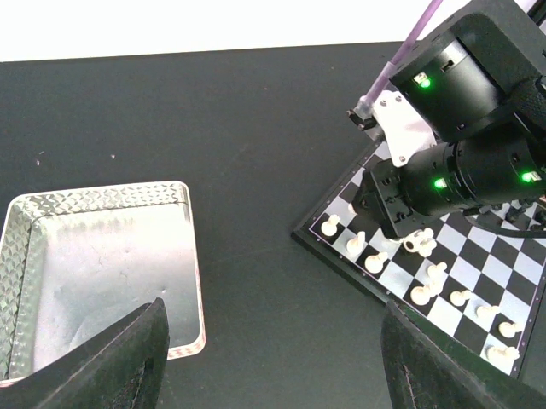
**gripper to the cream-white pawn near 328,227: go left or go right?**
With the gripper as reference, the cream-white pawn near 328,227 sits to the right.

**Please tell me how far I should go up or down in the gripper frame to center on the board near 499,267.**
The up/down move of the end effector in its own frame that lines it up with the board near 499,267 is 16.9 cm down.

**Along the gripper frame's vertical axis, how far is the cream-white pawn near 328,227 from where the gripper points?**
For the arm to point straight at the cream-white pawn near 328,227, its up/down shift in the tool frame is 11.9 cm down.

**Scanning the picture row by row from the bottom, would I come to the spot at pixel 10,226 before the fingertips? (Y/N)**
N.

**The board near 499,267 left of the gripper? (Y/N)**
N

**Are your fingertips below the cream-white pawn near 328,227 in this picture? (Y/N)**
Y.

